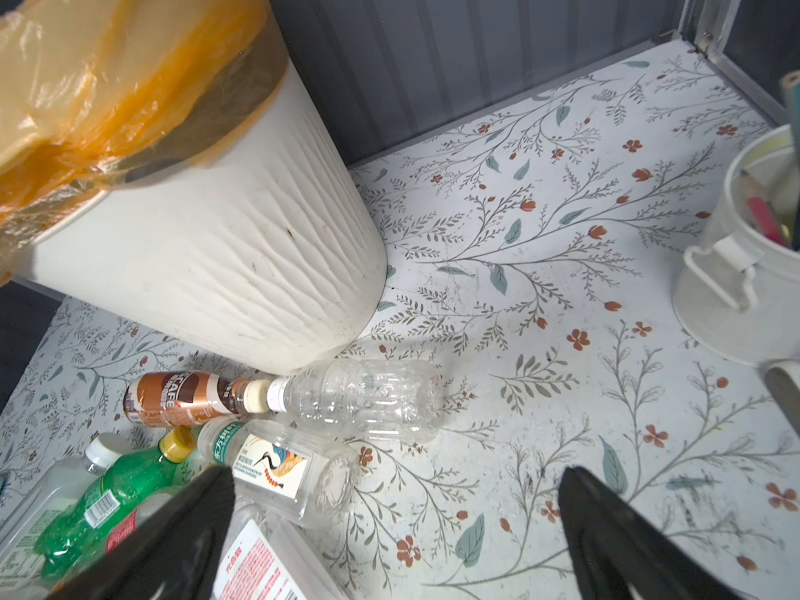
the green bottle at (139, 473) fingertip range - 36.3 centimetres
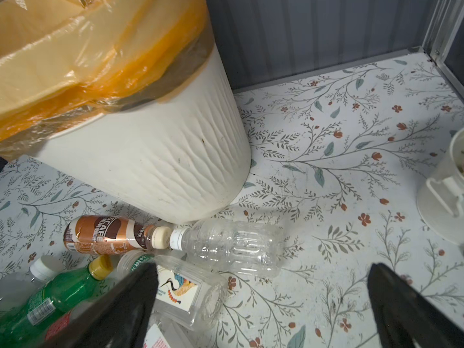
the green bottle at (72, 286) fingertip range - 37.0 centimetres
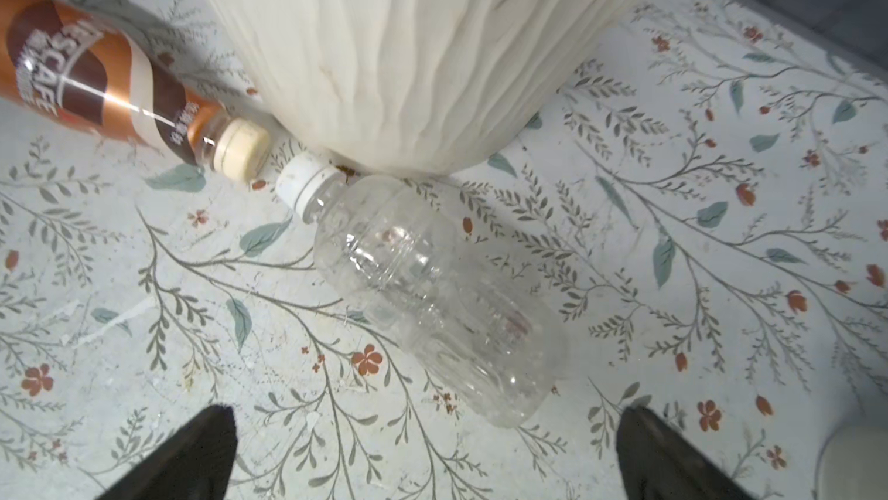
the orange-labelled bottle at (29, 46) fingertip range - 24.3 centimetres
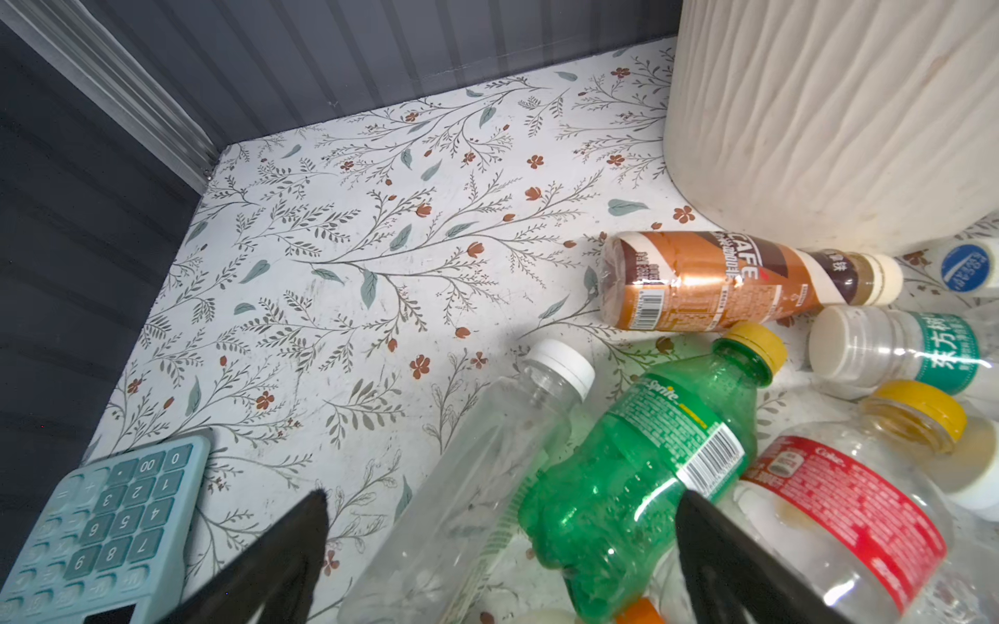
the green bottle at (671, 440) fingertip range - 9.7 centimetres
